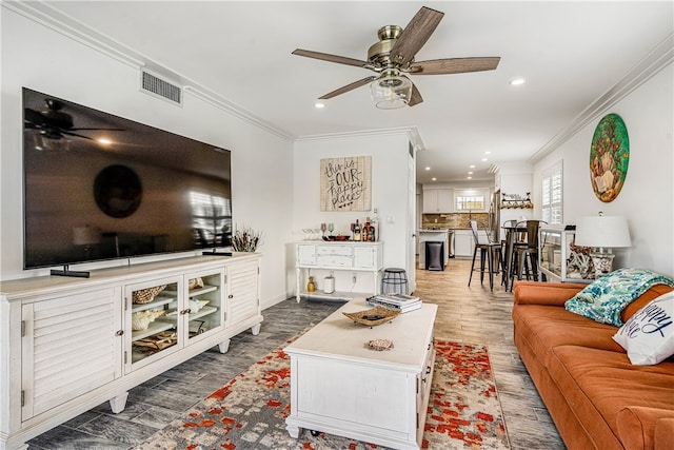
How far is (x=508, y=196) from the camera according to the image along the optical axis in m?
7.43

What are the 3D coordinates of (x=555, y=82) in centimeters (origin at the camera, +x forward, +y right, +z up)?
(313, 202, 131)

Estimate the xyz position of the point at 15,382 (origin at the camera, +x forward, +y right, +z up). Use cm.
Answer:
(160, -152, -74)

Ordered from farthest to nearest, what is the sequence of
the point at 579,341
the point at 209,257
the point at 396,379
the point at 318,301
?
the point at 318,301 → the point at 209,257 → the point at 579,341 → the point at 396,379

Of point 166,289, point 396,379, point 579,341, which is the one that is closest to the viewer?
point 396,379

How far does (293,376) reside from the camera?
1.86 m

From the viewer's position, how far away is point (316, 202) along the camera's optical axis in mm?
5324

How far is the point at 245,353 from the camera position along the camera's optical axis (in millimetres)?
3041

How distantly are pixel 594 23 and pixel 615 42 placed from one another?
1.35 ft

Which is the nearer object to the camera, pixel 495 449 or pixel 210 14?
pixel 495 449

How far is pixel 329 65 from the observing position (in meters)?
2.78

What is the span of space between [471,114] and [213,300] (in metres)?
3.52

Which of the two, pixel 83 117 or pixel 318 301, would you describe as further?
pixel 318 301

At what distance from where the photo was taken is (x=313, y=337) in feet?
6.57

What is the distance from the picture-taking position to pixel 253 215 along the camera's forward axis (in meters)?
4.28

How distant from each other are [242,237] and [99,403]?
2114 millimetres

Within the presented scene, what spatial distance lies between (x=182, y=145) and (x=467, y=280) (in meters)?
5.78

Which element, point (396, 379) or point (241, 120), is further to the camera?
point (241, 120)

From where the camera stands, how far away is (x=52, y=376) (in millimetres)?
1761

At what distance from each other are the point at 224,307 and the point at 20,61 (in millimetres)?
2171

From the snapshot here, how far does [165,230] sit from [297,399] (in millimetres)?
1718

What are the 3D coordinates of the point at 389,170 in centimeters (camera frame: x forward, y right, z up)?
(491, 76, 79)

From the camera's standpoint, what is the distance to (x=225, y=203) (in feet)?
11.3
